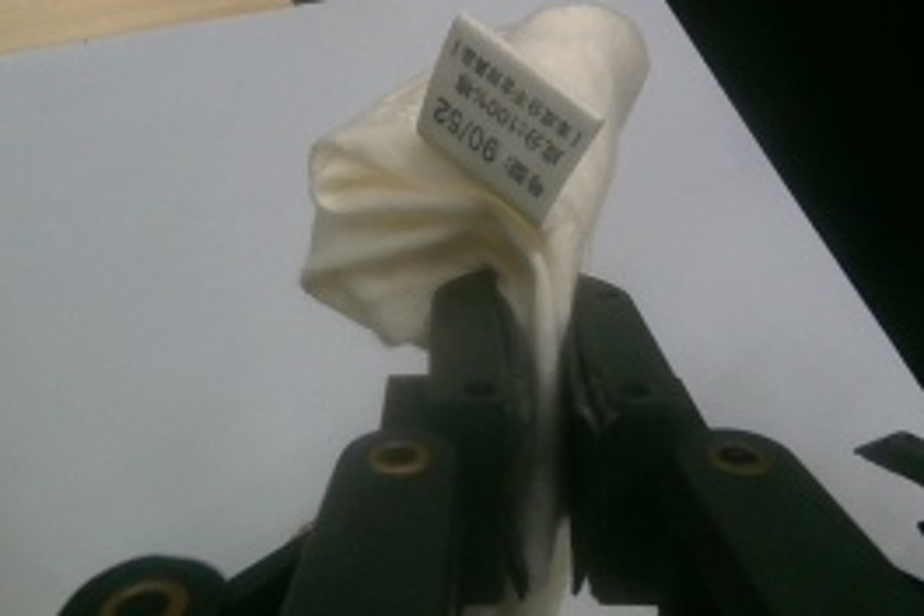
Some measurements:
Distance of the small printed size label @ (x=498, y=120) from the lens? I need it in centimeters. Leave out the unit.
9.3
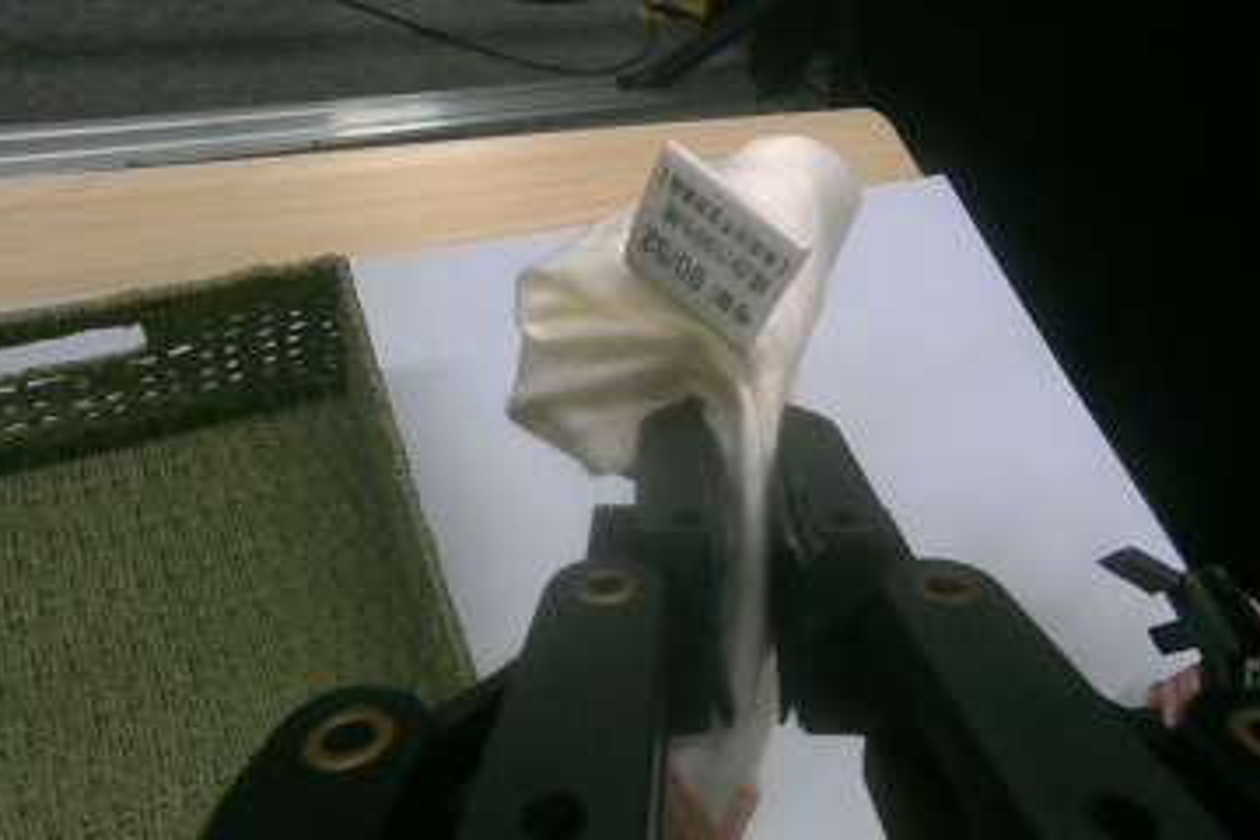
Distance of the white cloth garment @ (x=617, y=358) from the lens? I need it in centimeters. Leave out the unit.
10.7
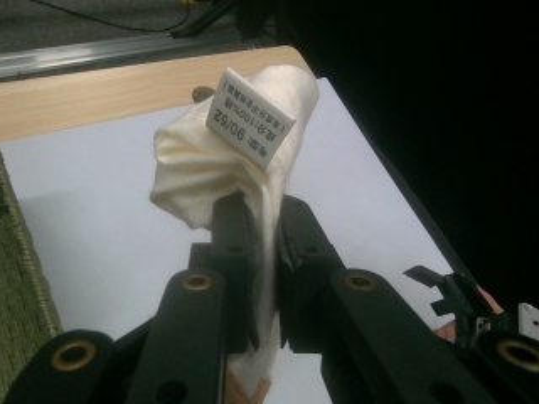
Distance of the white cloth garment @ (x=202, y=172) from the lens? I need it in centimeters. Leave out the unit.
10.7
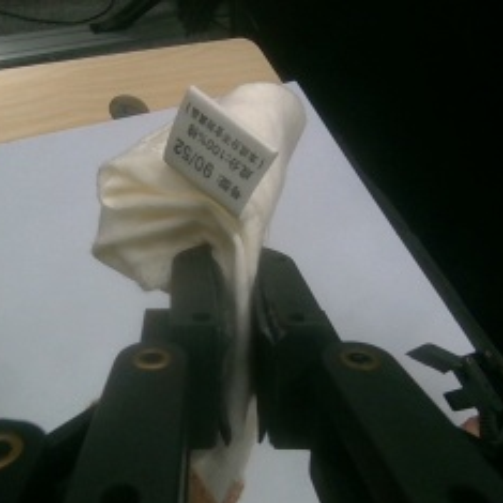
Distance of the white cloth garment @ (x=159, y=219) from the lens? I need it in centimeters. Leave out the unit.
10.8
